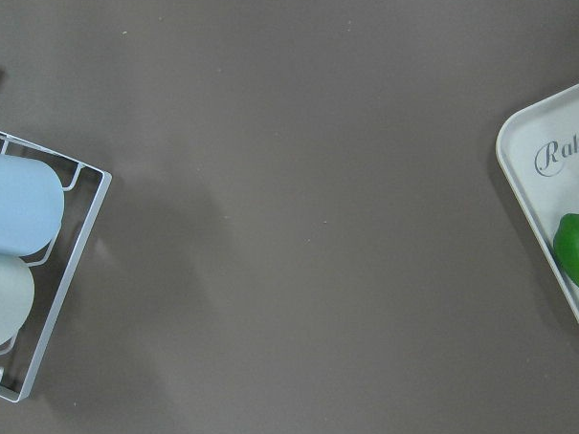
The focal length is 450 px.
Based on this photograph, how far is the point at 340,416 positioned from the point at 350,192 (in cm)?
19.7

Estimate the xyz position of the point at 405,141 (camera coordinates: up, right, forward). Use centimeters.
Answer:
(6.8, 10.3, 39.5)

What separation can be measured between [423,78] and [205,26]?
0.678 ft

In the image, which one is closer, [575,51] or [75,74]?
[575,51]

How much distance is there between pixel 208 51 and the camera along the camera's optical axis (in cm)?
41.6

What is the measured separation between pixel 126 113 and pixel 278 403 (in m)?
0.30

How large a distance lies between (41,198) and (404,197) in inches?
11.33

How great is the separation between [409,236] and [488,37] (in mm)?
191

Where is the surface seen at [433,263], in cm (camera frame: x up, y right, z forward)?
(-4.1, 12.5, 38.7)

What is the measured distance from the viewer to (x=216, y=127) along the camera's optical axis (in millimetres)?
411

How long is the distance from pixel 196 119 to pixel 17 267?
0.19 m

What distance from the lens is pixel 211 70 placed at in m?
0.41

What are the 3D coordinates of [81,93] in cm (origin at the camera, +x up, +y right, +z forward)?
(11.8, -19.7, 42.5)

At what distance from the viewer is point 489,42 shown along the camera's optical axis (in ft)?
1.29

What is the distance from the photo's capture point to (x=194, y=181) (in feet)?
1.35

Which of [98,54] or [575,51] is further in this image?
[98,54]

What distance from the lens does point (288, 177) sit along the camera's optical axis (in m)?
0.40

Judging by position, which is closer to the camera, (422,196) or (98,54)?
(422,196)

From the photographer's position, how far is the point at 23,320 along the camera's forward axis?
13.05 inches

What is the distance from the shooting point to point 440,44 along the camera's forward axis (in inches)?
15.60

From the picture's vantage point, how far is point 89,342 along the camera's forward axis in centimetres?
41.2
